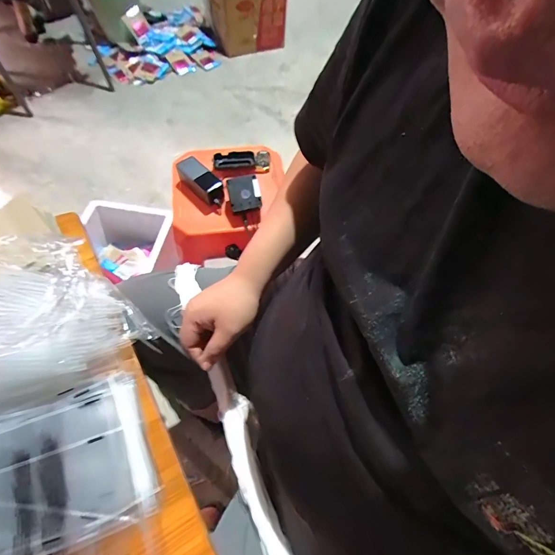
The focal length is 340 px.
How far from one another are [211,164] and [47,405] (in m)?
0.71

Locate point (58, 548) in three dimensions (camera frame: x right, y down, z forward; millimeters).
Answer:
(-190, 235, 296)

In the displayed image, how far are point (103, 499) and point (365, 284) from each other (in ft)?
1.02

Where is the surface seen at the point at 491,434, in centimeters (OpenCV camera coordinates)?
(12.2, 8.9, 19.3)

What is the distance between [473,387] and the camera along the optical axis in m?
0.21

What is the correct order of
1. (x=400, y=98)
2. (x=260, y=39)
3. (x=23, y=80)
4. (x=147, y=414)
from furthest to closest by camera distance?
(x=260, y=39)
(x=23, y=80)
(x=147, y=414)
(x=400, y=98)

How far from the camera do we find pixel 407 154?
24.4cm

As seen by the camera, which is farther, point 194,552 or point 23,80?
point 23,80

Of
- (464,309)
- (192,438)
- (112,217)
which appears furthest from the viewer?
(112,217)

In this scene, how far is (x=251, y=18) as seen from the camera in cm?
204.4

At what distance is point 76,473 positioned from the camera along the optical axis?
32.4 cm

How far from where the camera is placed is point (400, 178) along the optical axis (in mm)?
252

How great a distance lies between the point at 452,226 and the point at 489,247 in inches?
0.95

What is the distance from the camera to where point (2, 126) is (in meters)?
1.75

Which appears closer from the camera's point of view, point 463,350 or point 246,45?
point 463,350

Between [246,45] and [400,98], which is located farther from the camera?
[246,45]

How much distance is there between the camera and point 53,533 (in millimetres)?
300

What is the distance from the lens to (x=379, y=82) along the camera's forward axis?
0.26 meters

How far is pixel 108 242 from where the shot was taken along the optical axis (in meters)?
1.19

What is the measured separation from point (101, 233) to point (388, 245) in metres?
1.12

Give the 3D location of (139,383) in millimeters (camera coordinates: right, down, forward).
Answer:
(-150, 115, 373)

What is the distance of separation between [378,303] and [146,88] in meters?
2.33

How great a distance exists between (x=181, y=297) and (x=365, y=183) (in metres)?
0.38
